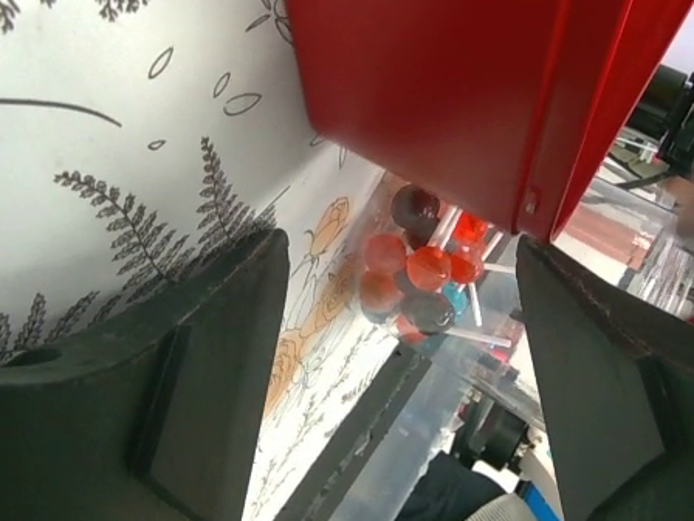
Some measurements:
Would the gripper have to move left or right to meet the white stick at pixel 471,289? right
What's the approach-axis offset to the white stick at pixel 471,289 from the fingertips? approximately 19 millimetres
